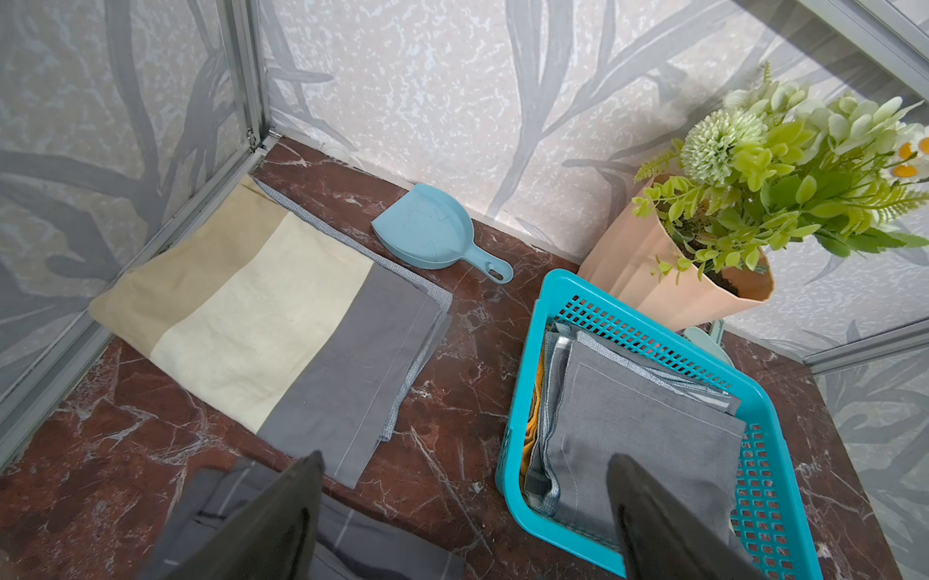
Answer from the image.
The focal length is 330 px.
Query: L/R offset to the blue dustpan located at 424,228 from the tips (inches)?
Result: left 2.2 in
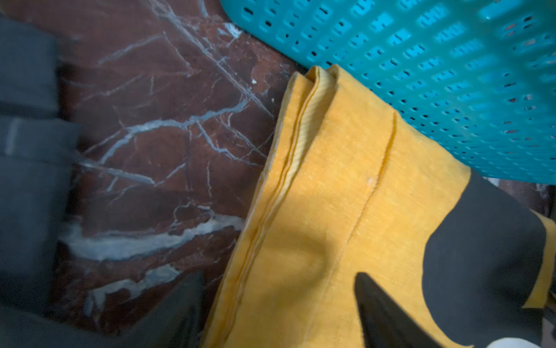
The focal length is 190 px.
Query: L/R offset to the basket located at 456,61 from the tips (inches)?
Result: right 3.2 in
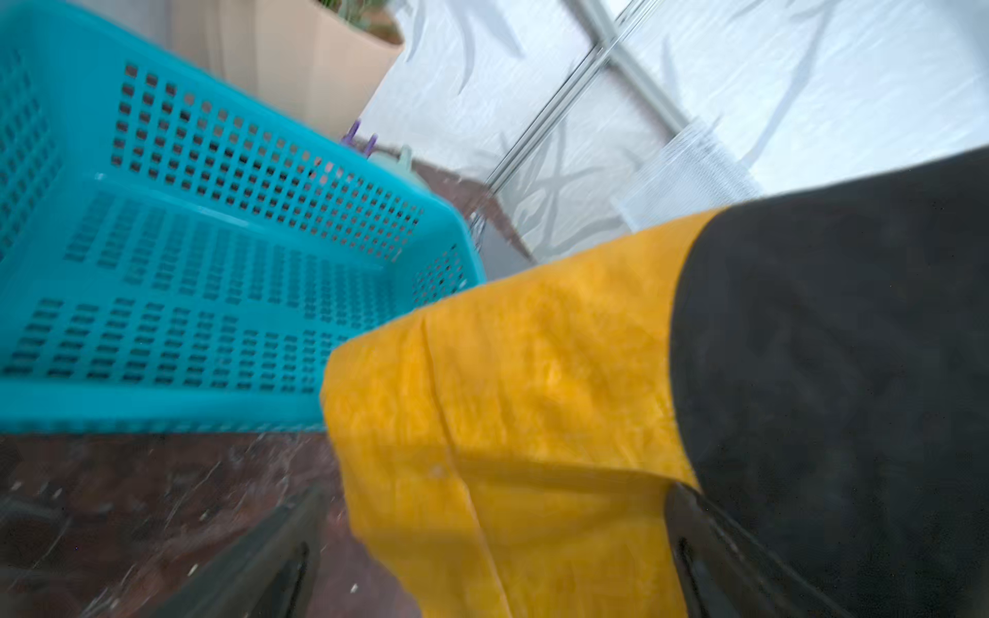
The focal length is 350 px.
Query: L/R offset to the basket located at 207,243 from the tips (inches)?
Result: left 9.8 in
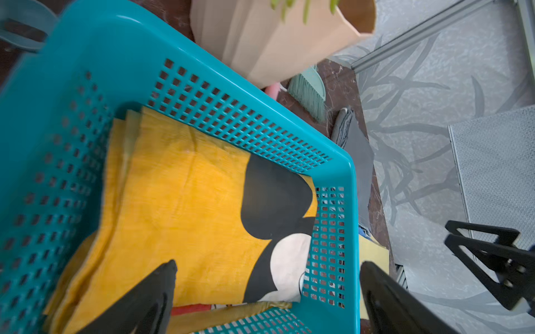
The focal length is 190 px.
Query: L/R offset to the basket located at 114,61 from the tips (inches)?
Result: left 4.3 in
